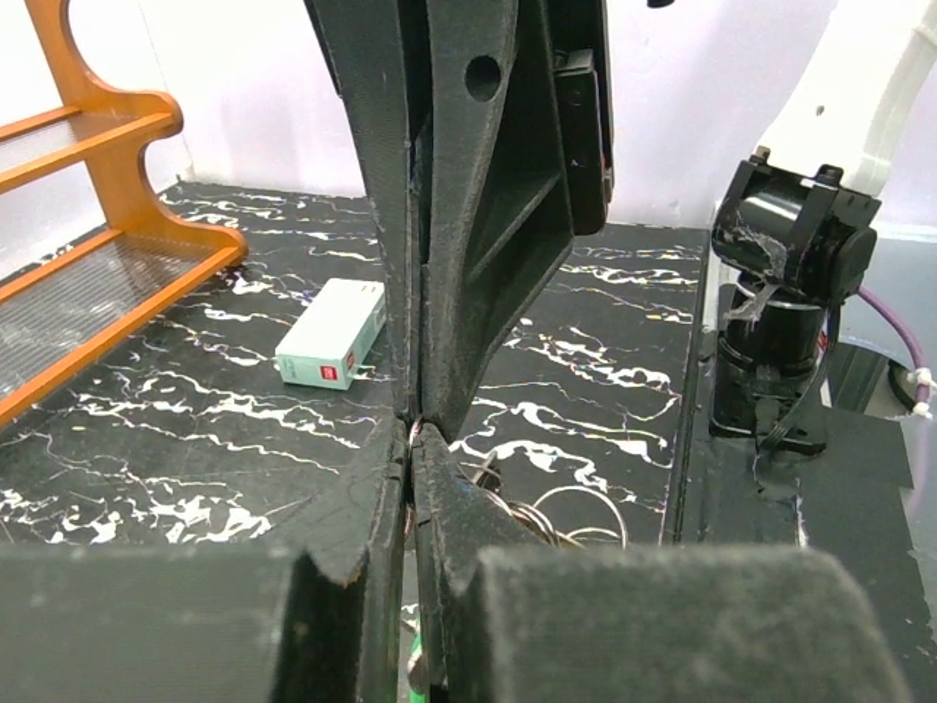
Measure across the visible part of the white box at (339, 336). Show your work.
Physical size: about 6.3 cm
Endpoints: (301, 315), (368, 352)
Apparent size = sqrt((368 - 301)^2 + (352 - 315)^2) = 77 px
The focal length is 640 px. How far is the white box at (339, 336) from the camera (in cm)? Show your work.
Depth = focal length * physical size / apparent size = 640 * 6.3 / 77 = 52.4 cm
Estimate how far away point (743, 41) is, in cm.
60.5
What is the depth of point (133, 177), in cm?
67.0
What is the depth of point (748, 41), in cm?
60.3
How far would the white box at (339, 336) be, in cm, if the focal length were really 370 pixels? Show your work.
Depth = focal length * physical size / apparent size = 370 * 6.3 / 77 = 30.3 cm
